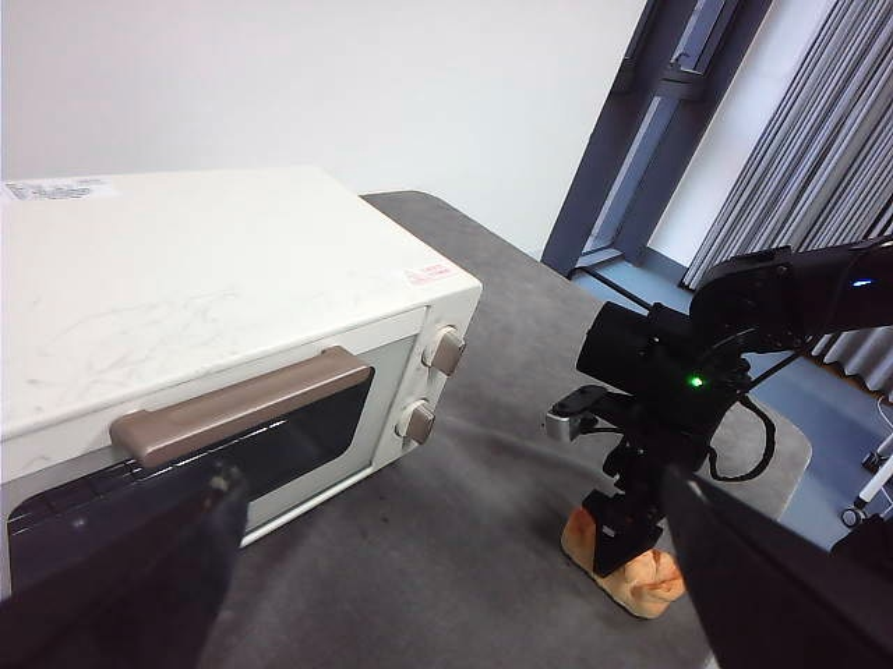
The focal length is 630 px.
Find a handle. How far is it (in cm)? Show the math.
Location: (239, 404)
Edges: (118, 448), (368, 365)
Span in the image = sqrt((368 - 118)**2 + (448 - 365)**2) = 263 px
Physical span ~ 13.4 cm
Depth = focal length * physical span / span in the image = 630 * 13.4 / 263 = 32.1 cm
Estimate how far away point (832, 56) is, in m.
2.924
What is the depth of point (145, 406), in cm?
28.8
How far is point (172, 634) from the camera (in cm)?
9.5
